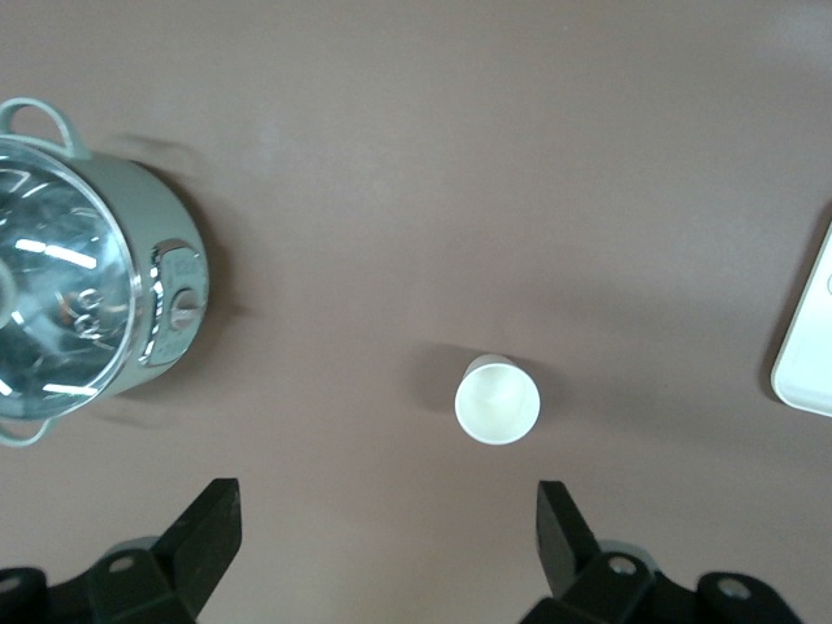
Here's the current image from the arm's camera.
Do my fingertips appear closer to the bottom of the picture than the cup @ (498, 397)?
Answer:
Yes.
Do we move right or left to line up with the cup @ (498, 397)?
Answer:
Going by the photo, right.
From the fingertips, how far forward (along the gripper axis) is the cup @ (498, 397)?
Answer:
323 mm along the approach axis.
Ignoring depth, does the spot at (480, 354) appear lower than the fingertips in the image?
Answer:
No.
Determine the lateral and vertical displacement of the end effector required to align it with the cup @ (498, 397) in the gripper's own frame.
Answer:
Move 86 mm to the right and 43 mm down.
